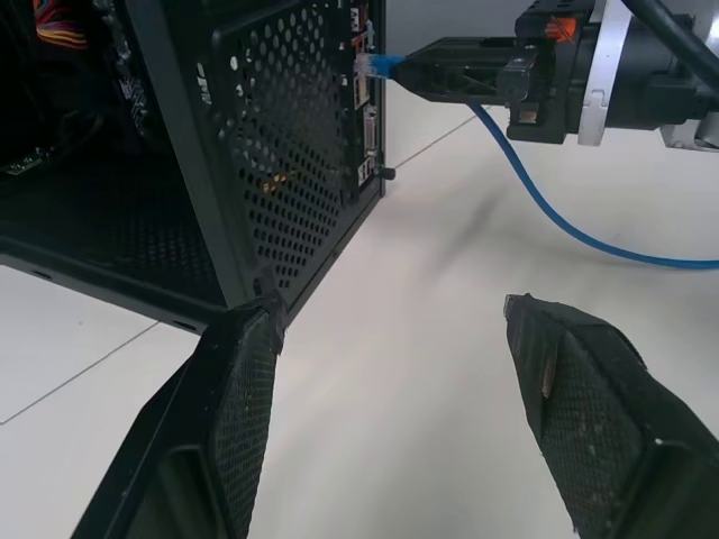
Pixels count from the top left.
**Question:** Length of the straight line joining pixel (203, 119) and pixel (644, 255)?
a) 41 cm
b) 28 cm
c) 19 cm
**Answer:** b)

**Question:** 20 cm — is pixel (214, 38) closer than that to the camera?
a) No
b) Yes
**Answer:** b)

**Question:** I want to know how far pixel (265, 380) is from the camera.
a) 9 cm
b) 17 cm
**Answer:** a)

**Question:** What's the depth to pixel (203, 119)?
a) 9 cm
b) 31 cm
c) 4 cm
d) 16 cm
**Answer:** d)

